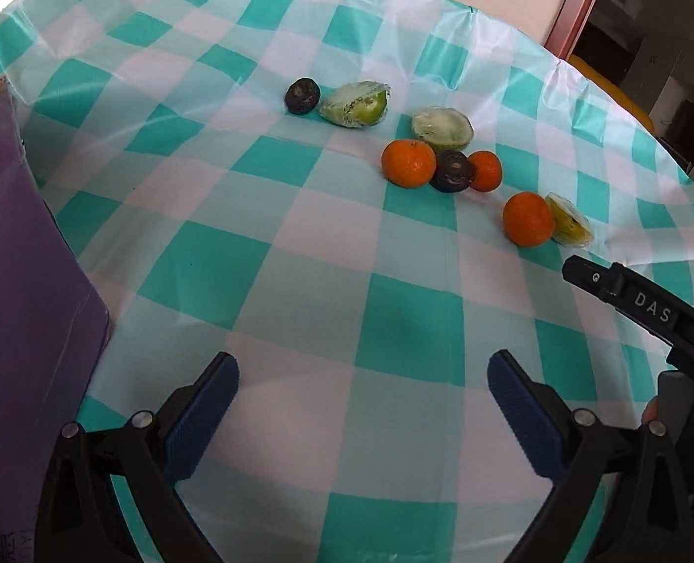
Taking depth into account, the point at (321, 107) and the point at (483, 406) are 0.283 m apart.
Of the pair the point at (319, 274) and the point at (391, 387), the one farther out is the point at (319, 274).
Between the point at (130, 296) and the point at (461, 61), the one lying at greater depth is the point at (461, 61).
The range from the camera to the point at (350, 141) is 0.255 m.
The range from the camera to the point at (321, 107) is 0.263 m.
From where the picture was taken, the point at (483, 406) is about 0.131 m away.
